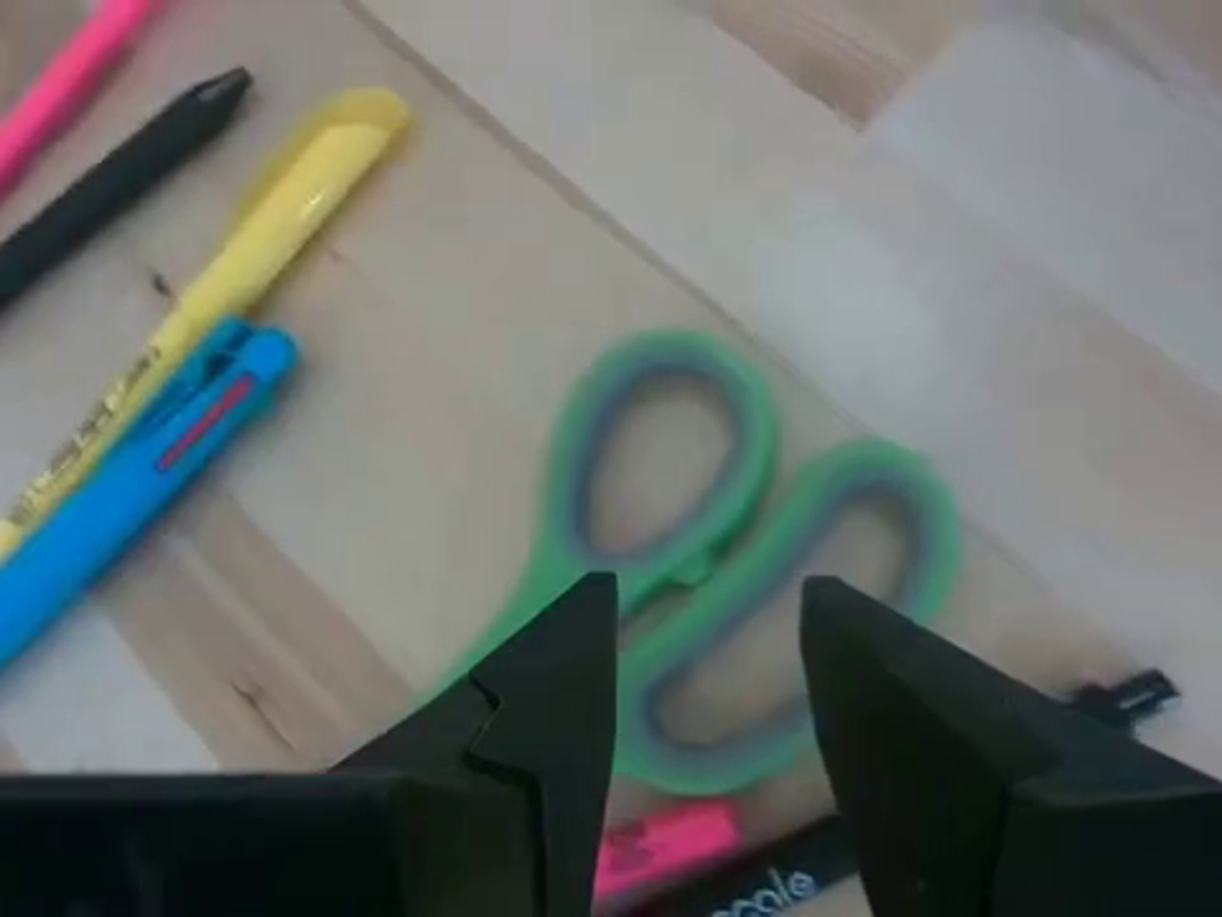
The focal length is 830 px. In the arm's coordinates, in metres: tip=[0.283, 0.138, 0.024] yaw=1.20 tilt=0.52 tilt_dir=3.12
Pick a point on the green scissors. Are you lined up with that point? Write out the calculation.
Green scissors: pixel (706, 599)
Going straight down, the gripper lands at: (735, 595)
Offset right in the image ≈ -0.005 m
Offset up in the image ≈ 0.000 m
Image right, in the arm's axes = (cos(yaw), sin(yaw)) = (cos(1.20), sin(1.20)) = (0.362, 0.932)
Image up, in the arm's axes = (-sin(yaw), cos(yaw)) = (-0.932, 0.362)
Move = offset right × image right + offset up × image up = -0.005 × (0.362, 0.932) + 0.000 × (-0.932, 0.362) = (-0.002, -0.005) m
Target = tip + move = (0.283, 0.138) + (-0.002, -0.005) = (0.281, 0.133) m
Length of the move = √((-0.002)² + (-0.005)²) = 0.005 m
Lined up (within 0.02 m)? 0.005 < 0.02, so yes
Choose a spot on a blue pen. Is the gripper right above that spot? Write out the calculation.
Blue pen: pixel (47, 574)
Going straight down, the gripper lands at: (735, 595)
Offset right in the image ≈ -0.139 m
Offset up in the image ≈ 0.004 m
Image right, in the arm's axes = (cos(yaw), sin(yaw)) = (cos(1.20), sin(1.20)) = (0.362, 0.932)
Image up, in the arm's axes = (-sin(yaw), cos(yaw)) = (-0.932, 0.362)
Move = offset right × image right + offset up × image up = -0.139 × (0.362, 0.932) + 0.004 × (-0.932, 0.362) = (-0.054, -0.128) m
Target = tip + move = (0.283, 0.138) + (-0.054, -0.128) = (0.229, 0.010) m
Length of the move = √((-0.054)² + (-0.128)²) = 0.139 m
Lined up (within 0.02 m)? 0.139 ≥ 0.02, so no
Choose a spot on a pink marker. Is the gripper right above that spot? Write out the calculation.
Pink marker: pixel (670, 849)
Going straight down, the gripper lands at: (735, 595)
Offset right in the image ≈ -0.012 m
Offset up in the image ≈ -0.042 m
Image right, in the arm's axes = (cos(yaw), sin(yaw)) = (cos(1.20), sin(1.20)) = (0.362, 0.932)
Image up, in the arm's axes = (-sin(yaw), cos(yaw)) = (-0.932, 0.362)
Move = offset right × image right + offset up × image up = -0.012 × (0.362, 0.932) + (-0.042) × (-0.932, 0.362) = (0.035, -0.026) m
Target = tip + move = (0.283, 0.138) + (0.035, -0.026) = (0.318, 0.112) m
Length of the move = √(0.035² + (-0.026)²) = 0.044 m
Lined up (within 0.02 m)? 0.044 ≥ 0.02, so no
